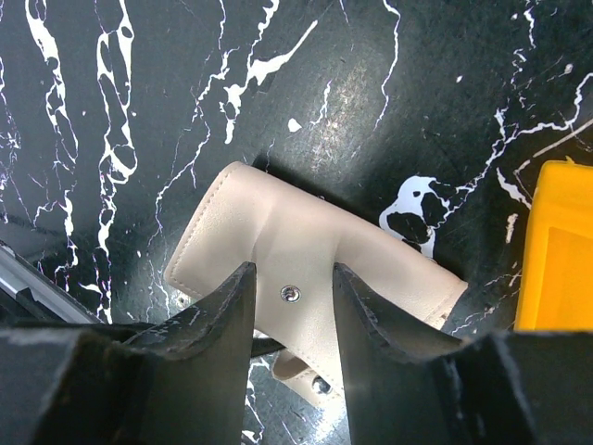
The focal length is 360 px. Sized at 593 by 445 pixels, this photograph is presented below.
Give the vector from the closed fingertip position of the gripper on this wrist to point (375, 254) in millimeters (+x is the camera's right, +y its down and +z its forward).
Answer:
(32, -8, -5)

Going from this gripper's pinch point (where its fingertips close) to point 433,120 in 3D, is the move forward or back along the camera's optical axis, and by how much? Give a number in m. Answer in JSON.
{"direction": "back", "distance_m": 0.022}

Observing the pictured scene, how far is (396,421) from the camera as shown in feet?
0.205

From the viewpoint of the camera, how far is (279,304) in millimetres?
158

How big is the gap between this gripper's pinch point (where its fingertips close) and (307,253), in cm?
1.0

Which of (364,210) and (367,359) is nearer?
(367,359)

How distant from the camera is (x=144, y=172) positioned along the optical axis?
0.646 ft

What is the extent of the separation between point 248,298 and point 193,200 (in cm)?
8.5

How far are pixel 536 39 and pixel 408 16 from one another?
0.040 metres

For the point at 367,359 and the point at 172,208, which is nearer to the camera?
the point at 367,359

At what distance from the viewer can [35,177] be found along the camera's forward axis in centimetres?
24.3

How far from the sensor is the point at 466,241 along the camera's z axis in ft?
0.446

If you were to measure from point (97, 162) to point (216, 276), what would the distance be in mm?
116

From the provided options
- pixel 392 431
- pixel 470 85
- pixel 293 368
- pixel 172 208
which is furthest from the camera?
pixel 172 208

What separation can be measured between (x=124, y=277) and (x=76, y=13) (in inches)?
5.95

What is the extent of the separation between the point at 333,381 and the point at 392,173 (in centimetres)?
9.6

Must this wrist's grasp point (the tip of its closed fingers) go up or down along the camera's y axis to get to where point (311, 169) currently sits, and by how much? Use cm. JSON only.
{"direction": "up", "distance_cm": 4.4}

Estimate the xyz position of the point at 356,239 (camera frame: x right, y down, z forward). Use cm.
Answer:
(2.3, 0.5, 14.6)

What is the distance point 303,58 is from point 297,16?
0.015 metres

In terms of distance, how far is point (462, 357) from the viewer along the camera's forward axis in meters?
0.040

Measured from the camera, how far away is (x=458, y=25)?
115 mm

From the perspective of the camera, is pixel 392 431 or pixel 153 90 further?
pixel 153 90

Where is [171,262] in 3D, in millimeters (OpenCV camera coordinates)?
(-54, 15, 154)

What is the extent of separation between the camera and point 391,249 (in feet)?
0.466

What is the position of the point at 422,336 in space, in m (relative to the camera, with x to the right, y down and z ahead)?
(0.025, 0.023, 0.075)

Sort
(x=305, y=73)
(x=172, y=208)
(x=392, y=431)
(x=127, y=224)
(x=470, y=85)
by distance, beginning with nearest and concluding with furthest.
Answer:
(x=392, y=431), (x=470, y=85), (x=305, y=73), (x=172, y=208), (x=127, y=224)

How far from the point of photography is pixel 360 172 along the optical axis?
145mm
